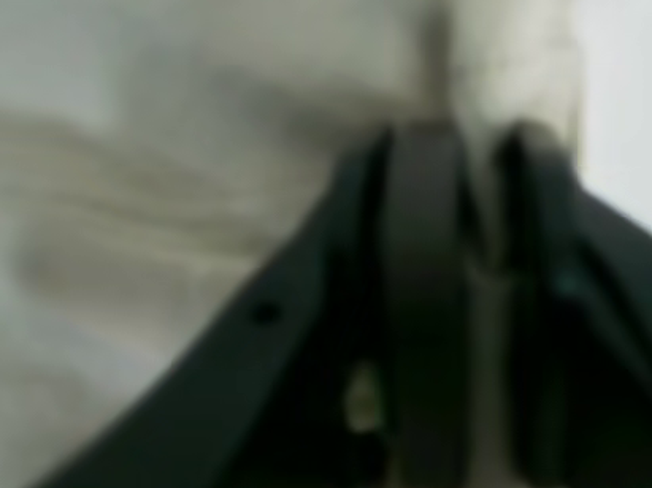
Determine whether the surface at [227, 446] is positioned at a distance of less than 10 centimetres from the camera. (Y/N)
Y.

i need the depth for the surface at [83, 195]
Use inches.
Roughly 5.2 inches from the viewpoint.

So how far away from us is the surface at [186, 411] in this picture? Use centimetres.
Close to 7.4 centimetres.

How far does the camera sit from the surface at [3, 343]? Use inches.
Somewhere near 5.2 inches.

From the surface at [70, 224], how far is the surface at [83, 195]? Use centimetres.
About 0.5 centimetres.

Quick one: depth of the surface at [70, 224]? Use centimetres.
13.3 centimetres or so.

